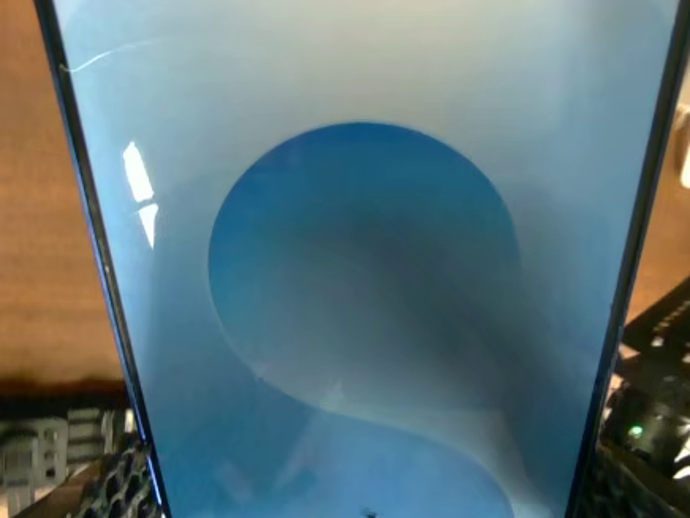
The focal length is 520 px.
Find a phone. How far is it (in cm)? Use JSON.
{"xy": [367, 162], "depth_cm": 6.8}
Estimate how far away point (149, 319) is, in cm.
7.7
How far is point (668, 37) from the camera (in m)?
0.061
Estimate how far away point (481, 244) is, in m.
0.072
